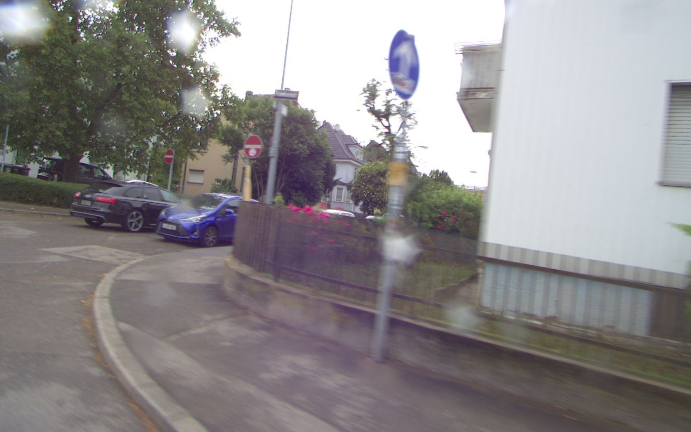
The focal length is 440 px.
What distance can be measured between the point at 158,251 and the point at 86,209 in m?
3.69

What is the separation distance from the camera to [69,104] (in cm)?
1952

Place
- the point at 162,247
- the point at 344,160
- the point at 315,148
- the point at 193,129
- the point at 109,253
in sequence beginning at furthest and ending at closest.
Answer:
1. the point at 344,160
2. the point at 315,148
3. the point at 193,129
4. the point at 162,247
5. the point at 109,253

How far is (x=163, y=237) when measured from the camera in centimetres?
1181

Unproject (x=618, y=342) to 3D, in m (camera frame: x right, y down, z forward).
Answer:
(3.59, 1.60, 6.04)

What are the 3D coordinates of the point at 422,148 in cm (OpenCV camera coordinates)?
(189, -161, 1094)

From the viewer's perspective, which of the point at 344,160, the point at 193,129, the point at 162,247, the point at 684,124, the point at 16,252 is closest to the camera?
the point at 684,124

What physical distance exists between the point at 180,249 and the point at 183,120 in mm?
14164

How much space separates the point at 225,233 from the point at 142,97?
10.2m

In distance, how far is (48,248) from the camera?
332 inches

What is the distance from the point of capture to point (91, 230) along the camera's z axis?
12282 mm

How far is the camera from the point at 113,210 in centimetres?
1216

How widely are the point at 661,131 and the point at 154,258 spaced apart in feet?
30.3

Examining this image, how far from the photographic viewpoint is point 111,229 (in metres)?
13.3

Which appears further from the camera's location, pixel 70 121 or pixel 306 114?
pixel 306 114

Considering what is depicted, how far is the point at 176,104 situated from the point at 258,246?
1985 cm

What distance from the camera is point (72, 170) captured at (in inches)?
880

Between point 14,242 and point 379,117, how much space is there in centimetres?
884

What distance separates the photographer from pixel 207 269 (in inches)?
297

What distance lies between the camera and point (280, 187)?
33744 mm

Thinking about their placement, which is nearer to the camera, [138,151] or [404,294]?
[404,294]

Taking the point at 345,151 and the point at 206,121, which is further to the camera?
the point at 345,151

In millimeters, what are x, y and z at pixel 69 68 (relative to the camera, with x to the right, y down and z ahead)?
(-10781, -5562, 16386)
